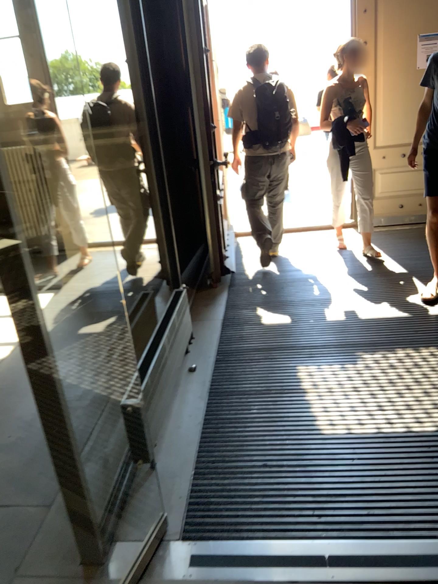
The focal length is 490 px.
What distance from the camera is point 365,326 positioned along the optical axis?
3.07 m

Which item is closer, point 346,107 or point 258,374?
point 258,374

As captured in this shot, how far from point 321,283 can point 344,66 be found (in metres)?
1.69

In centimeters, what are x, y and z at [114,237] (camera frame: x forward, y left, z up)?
(402, 86, 40)

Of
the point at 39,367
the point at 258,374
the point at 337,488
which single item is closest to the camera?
the point at 39,367

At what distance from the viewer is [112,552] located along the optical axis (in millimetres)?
1673

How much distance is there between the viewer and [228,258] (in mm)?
4051

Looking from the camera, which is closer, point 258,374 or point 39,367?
point 39,367

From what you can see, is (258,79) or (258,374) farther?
(258,79)

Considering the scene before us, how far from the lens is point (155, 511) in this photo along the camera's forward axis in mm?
1854

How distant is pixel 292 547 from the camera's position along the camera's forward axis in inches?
64.6

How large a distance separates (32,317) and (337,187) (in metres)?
3.44

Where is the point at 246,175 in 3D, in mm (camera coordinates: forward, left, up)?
(4117, -239, 927)

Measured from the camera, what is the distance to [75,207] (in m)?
3.91

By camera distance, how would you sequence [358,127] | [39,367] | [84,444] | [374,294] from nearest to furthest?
[39,367] → [84,444] → [374,294] → [358,127]

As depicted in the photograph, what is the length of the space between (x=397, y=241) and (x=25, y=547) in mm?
3846

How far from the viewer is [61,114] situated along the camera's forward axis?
3672mm

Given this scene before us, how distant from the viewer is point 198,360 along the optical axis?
2.86 m

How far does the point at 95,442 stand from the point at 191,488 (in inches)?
21.0

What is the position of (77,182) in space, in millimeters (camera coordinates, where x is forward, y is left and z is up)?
(3836, 1103, 810)

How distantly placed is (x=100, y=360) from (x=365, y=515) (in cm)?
186

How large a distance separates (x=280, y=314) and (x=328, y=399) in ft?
3.30

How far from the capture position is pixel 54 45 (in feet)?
11.7
